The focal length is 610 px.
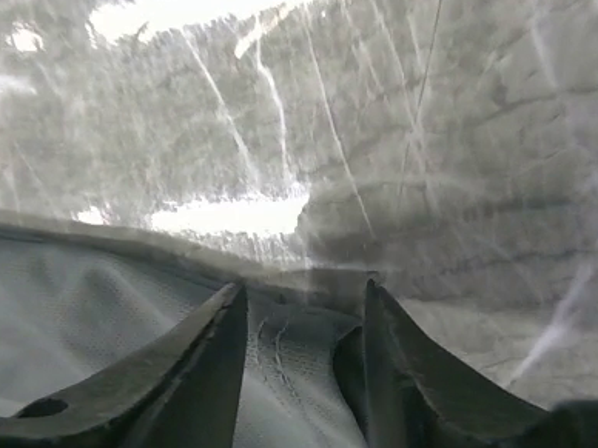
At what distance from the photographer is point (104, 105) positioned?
167 millimetres

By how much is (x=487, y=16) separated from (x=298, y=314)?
91mm

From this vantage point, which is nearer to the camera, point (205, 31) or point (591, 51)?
point (591, 51)

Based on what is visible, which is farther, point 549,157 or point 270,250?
point 270,250

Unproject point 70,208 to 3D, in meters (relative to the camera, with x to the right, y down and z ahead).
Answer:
(-0.070, -0.005, 0.189)

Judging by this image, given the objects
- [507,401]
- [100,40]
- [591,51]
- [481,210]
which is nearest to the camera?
[507,401]

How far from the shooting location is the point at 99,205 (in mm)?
183

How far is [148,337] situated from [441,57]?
4.86 inches

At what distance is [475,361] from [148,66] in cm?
11.3

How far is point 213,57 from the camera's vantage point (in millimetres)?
147

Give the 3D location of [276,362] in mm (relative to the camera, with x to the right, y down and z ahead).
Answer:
(-6, 39, 173)

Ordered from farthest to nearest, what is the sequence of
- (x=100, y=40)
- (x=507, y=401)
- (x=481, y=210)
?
1. (x=100, y=40)
2. (x=481, y=210)
3. (x=507, y=401)

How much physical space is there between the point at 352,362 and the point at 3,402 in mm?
159

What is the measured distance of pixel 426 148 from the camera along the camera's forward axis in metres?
0.136

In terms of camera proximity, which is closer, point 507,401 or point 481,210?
point 507,401

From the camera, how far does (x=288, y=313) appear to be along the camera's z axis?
170mm

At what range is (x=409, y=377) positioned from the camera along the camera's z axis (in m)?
0.087

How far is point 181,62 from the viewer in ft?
0.496

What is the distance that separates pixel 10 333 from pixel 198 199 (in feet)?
0.344

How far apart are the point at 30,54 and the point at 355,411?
5.29 inches

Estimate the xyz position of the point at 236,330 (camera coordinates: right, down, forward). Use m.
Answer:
(-0.014, 0.023, 0.134)

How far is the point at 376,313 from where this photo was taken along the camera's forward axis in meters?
0.121

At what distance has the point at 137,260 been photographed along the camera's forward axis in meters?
0.187
